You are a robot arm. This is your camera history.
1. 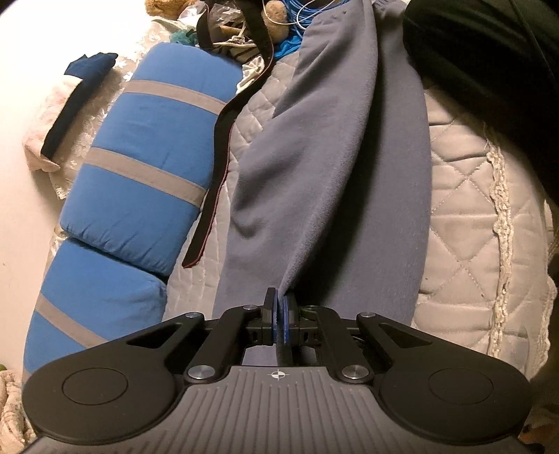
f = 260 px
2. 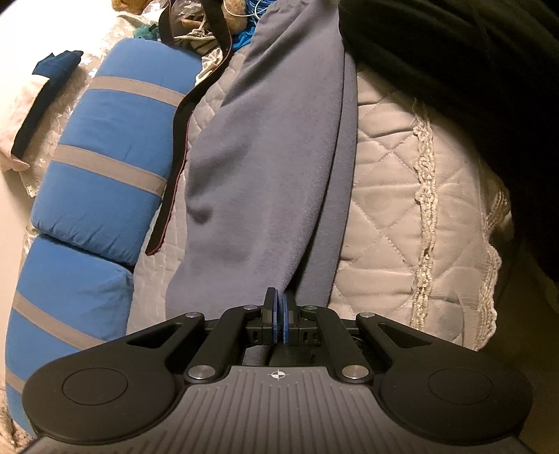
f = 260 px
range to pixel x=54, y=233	43.6 cm
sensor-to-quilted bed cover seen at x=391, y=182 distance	16.8 cm
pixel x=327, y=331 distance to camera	8.5 cm
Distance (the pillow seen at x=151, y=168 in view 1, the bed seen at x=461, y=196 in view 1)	55.8 cm
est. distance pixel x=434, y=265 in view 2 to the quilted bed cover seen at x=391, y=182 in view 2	6.5 cm
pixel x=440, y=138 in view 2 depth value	15.9 cm
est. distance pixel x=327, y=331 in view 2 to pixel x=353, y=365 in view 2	2.3 cm
